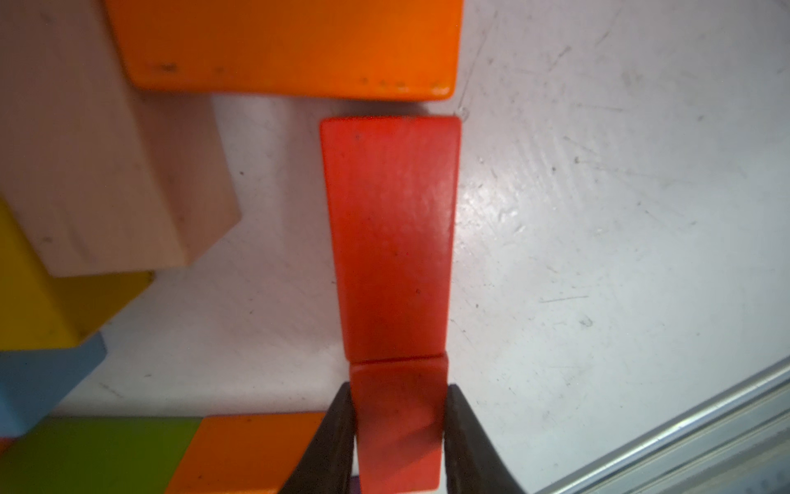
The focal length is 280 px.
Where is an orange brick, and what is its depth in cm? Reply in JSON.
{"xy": [245, 451], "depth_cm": 11.0}
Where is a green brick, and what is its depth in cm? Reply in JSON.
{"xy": [75, 455], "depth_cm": 10.2}
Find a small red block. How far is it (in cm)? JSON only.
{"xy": [391, 158], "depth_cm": 5.8}
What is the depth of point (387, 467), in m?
0.094
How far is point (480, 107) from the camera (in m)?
0.084
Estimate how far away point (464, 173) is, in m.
0.091
